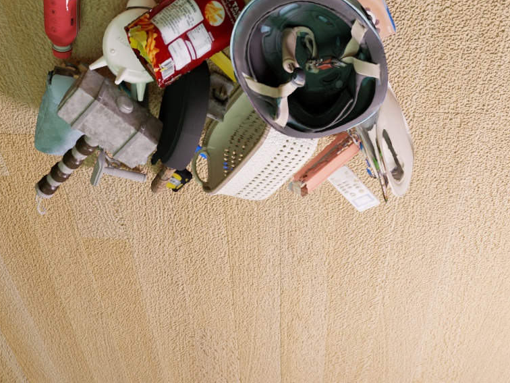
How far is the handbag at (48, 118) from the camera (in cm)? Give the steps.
Edges: (62, 66), (58, 155)
Actual span parallel to the image plane: about 17.3 cm
Apparent span = sqrt((62 - 58)^2 + (155 - 66)^2) = 89 px
Focal length: about 620 px
Distance from the camera = focal length * actual span / apparent span = 620 * 17.3 / 89 = 120.5 cm
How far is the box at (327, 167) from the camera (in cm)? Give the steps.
Edges: (294, 192), (352, 138)
Actual span parallel to the image plane: about 15.0 cm
Apparent span = sqrt((352 - 294)^2 + (192 - 138)^2) = 79 px
Distance from the camera = focal length * actual span / apparent span = 620 * 15.0 / 79 = 117.7 cm
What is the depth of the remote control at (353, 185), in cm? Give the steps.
Edges: (336, 170), (372, 207)
Actual span parallel to the image plane: about 10.9 cm
Apparent span = sqrt((372 - 336)^2 + (207 - 170)^2) = 52 px
Distance from the camera = focal length * actual span / apparent span = 620 * 10.9 / 52 = 130.0 cm
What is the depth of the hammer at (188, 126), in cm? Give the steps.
Edges: (203, 63), (164, 189)
Actual span parallel to the image plane: about 26.0 cm
Apparent span = sqrt((203 - 164)^2 + (189 - 63)^2) = 132 px
Distance from the camera = focal length * actual span / apparent span = 620 * 26.0 / 132 = 122.1 cm
